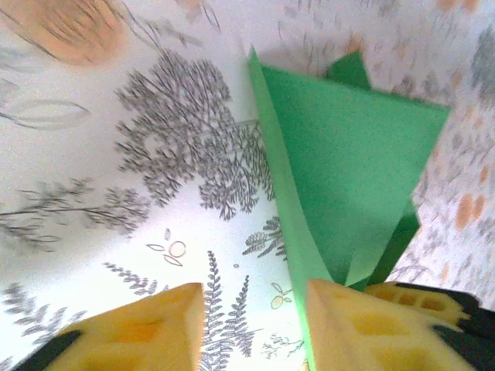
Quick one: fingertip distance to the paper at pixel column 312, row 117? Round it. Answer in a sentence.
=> Measured at the fingertips, my distance to the paper at pixel column 312, row 117 is 8 cm.
